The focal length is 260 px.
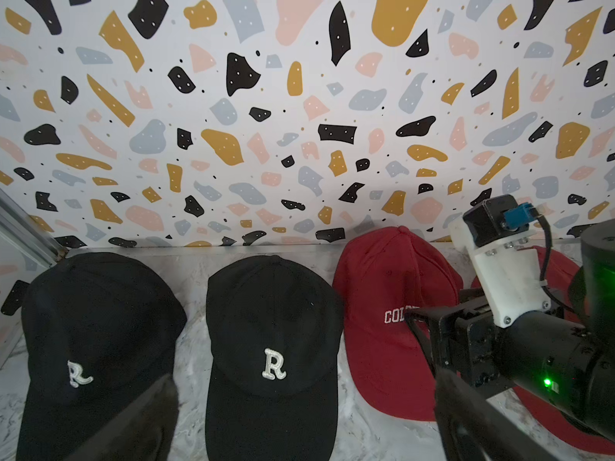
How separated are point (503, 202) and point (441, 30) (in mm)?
194

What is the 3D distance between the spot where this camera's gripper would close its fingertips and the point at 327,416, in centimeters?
26.2

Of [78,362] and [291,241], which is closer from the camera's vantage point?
[78,362]

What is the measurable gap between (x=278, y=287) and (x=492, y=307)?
20.8 centimetres

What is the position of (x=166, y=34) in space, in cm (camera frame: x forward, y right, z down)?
(27.3, -14.7, -19.1)

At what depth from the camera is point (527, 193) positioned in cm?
43.8

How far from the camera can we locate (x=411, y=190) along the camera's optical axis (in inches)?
16.78

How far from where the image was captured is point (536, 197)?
0.45 metres

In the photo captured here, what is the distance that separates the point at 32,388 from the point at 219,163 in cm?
36.1

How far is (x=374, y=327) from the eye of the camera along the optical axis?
1.108 ft

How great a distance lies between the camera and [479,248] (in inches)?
7.72

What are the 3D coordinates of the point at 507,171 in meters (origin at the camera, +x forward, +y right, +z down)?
(0.408, 0.312, -0.085)

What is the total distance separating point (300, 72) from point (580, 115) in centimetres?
37.5

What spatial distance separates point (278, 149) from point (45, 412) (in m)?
0.42

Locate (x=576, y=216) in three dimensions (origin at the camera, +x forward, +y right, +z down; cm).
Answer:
(47.9, 49.5, -2.4)

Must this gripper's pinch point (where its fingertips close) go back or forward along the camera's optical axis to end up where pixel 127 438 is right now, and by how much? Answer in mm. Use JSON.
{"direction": "back", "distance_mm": 29}

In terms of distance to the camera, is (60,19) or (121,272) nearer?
(60,19)

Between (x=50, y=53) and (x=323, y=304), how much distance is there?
1.322ft

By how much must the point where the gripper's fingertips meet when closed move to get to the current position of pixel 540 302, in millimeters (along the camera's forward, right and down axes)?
(99, 175, -3)

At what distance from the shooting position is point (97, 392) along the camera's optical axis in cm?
29.2

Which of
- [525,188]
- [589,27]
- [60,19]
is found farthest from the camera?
[525,188]

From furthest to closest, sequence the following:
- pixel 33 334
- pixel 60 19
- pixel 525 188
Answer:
pixel 525 188, pixel 33 334, pixel 60 19

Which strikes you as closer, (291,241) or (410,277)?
(410,277)

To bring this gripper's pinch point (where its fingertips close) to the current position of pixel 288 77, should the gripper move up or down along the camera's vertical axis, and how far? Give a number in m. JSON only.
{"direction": "up", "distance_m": 0.220}

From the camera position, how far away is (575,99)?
0.34m

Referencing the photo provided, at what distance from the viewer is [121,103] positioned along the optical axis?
0.32 m

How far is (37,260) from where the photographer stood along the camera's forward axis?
45.5 cm
